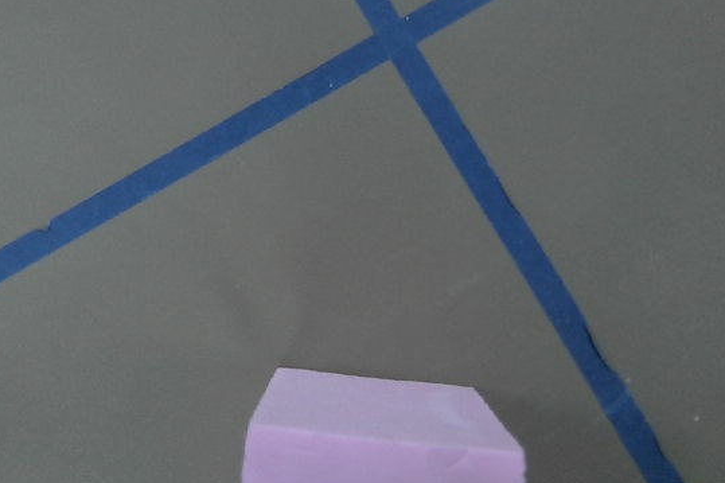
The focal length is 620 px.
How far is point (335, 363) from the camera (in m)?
0.205
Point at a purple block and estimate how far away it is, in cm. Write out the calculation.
Pixel: (331, 436)
Edge pixels: (248, 433), (509, 433)
Size in pixels = 509 − 248 = 261 px
Physical size ≈ 6.3 cm
Distance = focal length × physical size / size in pixels = 620 × 6.3 / 261 = 15.0 cm
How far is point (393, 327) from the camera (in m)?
0.205
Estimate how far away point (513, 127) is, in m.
0.209
